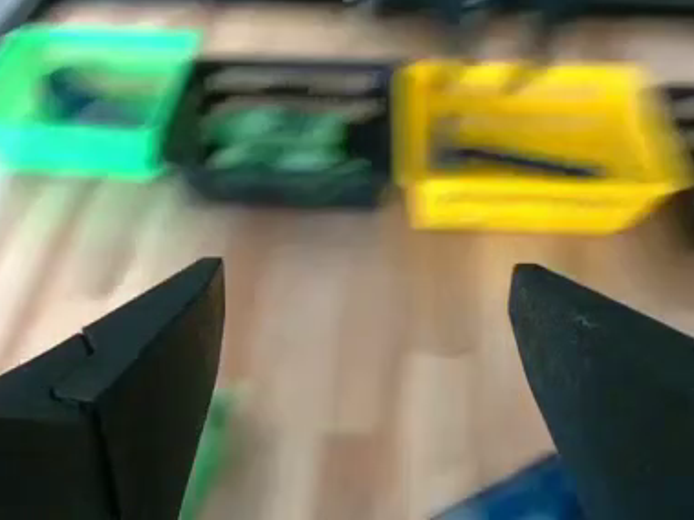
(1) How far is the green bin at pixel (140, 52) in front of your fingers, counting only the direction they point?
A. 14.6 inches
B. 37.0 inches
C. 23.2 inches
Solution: A
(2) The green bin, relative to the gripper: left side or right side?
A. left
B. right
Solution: A
